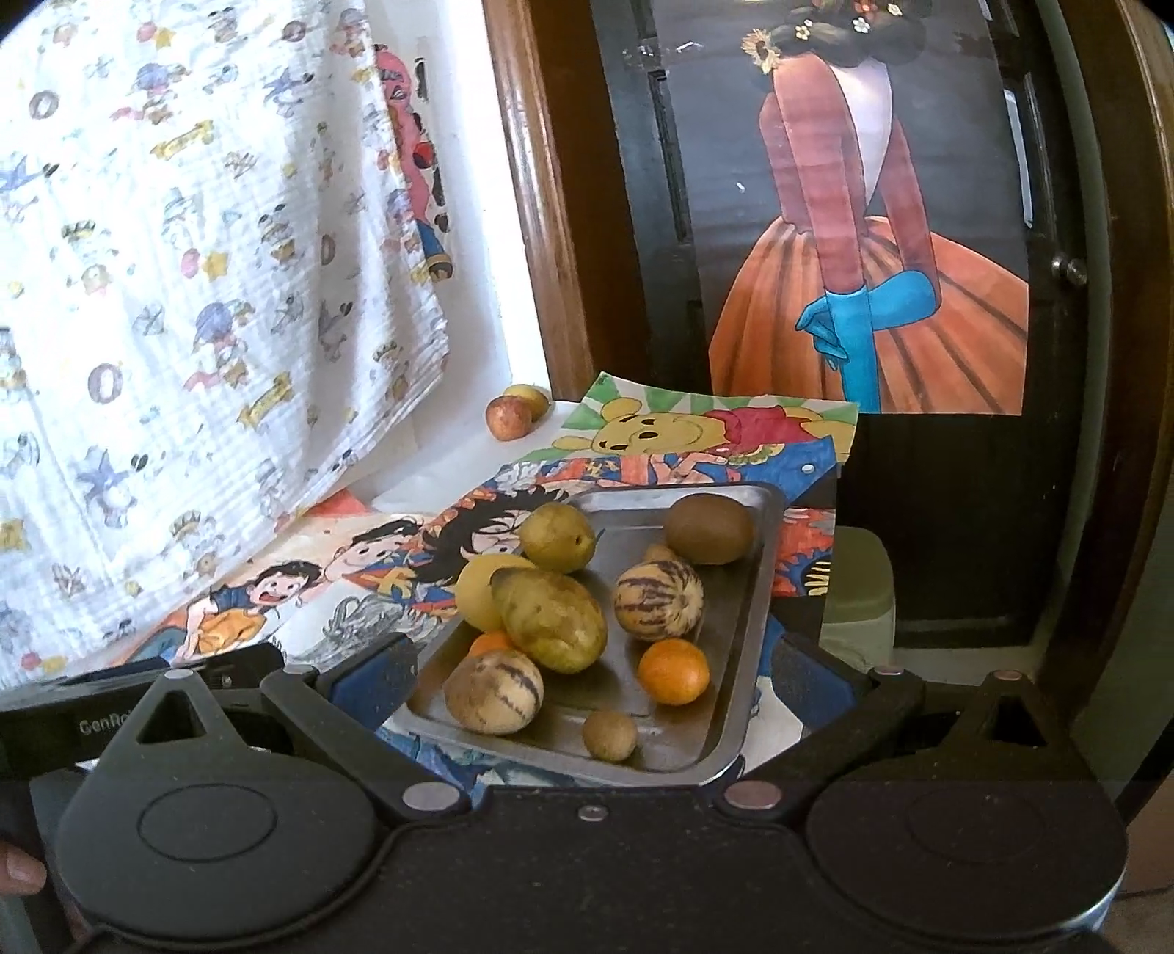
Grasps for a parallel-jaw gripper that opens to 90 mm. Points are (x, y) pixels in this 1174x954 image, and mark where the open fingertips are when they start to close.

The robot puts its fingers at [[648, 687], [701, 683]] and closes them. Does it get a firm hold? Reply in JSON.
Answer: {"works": false, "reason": "too_narrow"}

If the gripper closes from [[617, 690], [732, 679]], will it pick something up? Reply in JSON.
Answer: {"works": true}

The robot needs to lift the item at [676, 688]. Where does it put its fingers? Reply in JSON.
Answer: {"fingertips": [[621, 688], [727, 676]]}

